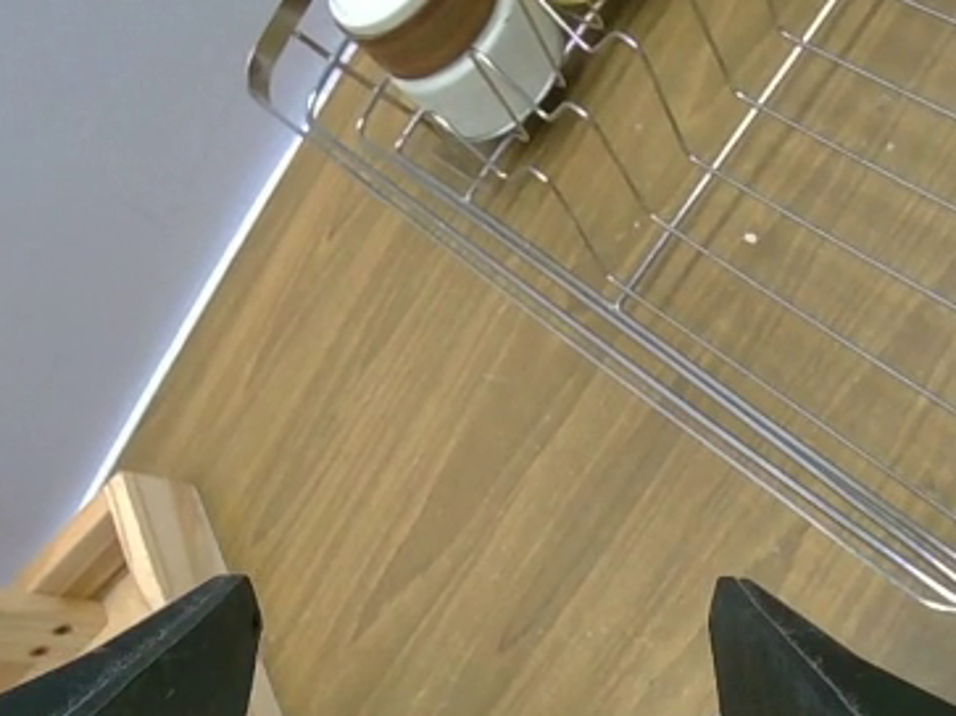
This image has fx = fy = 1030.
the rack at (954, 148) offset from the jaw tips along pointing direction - 0.271 m.
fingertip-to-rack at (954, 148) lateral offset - Right 0.174 m.
